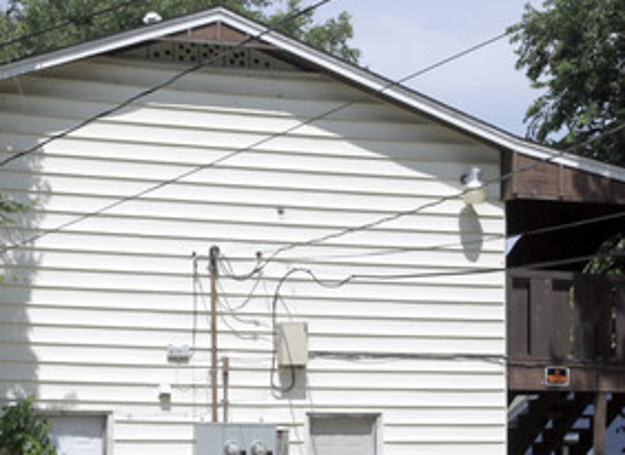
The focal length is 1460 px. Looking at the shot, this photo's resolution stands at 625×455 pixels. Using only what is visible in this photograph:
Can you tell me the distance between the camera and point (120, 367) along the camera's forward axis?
1647 centimetres

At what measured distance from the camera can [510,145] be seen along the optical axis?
1811cm

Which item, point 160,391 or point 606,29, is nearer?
point 160,391

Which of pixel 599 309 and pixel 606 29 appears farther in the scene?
pixel 606 29

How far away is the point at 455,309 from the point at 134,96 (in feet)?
15.4

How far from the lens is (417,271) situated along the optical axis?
17.9 meters

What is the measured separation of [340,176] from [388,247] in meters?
1.04

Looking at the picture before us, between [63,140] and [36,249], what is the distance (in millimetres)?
1310

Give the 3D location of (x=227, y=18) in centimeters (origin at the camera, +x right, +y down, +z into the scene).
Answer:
(-101, -243, 1730)

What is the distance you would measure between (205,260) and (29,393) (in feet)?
8.48

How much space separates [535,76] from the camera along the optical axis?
2752cm

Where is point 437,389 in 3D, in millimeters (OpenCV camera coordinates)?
(1514, 1963, 17817)

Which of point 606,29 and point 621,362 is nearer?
point 621,362

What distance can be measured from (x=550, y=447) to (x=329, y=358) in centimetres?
483

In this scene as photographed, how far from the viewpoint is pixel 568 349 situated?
61.1 ft

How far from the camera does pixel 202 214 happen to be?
56.1ft

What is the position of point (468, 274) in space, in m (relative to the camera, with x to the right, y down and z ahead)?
(1.90, 0.58, 18.12)

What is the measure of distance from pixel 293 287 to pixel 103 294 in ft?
7.61

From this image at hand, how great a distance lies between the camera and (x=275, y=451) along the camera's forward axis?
1683 centimetres

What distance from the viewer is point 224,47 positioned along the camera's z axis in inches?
682

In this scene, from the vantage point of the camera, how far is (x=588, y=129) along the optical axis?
82.8 ft
